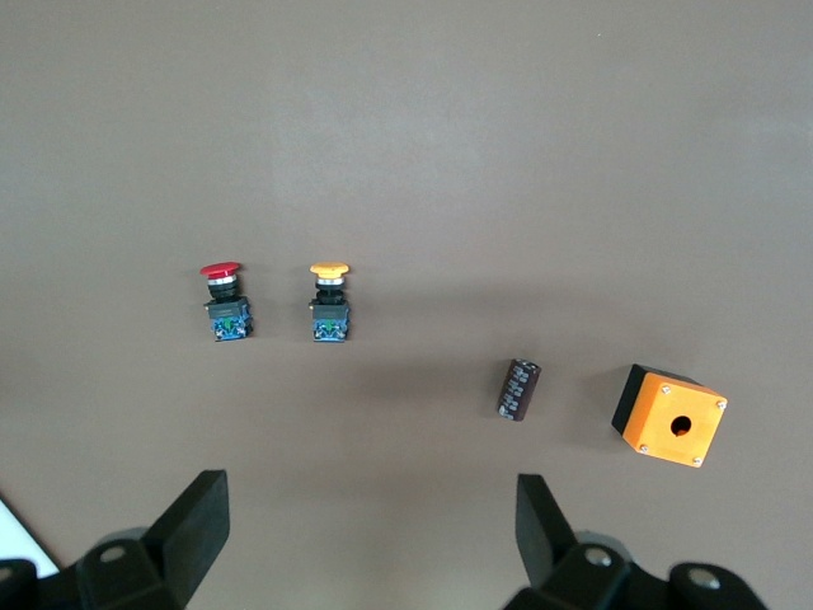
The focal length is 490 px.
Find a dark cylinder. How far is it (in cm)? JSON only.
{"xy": [520, 388], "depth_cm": 51.8}
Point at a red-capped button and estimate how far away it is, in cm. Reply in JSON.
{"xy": [225, 304], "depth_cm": 49.8}
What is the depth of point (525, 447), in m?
0.561
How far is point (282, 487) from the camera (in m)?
0.570
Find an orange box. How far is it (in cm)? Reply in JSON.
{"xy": [670, 417], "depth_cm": 48.8}
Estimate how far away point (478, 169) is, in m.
0.499
